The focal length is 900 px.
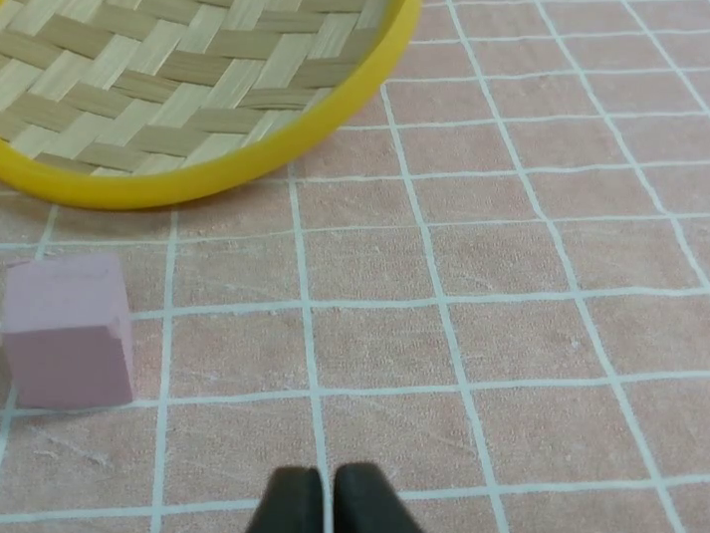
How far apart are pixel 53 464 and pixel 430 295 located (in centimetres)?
14.1

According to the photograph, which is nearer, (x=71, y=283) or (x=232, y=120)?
(x=71, y=283)

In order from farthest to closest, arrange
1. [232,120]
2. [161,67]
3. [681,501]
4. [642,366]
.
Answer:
[161,67], [232,120], [642,366], [681,501]

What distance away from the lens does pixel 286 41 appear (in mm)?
404

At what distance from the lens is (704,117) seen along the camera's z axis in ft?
1.40

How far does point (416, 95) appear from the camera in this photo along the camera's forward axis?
43.5cm

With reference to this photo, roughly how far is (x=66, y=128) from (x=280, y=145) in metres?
0.11

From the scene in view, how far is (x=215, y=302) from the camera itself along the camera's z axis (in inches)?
12.51

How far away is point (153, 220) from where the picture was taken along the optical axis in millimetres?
352

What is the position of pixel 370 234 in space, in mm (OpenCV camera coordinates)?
(6, -12, 351)

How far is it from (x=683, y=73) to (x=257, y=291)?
0.26 meters

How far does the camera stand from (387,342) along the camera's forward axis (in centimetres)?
30.6

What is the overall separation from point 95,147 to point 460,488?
0.708 ft

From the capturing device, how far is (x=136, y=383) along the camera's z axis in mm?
288

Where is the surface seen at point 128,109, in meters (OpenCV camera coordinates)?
(-0.101, -0.070, 0.400)

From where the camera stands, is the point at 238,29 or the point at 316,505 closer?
the point at 316,505

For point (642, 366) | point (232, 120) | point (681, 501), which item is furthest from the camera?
point (232, 120)

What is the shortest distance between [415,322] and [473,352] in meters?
0.02

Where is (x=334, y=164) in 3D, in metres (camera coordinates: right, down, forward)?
(-0.009, -0.043, 0.387)

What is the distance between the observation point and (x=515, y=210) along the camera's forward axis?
367mm

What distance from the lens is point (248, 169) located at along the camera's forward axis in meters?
0.35

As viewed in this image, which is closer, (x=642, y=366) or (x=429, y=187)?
(x=642, y=366)

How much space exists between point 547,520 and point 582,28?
314mm
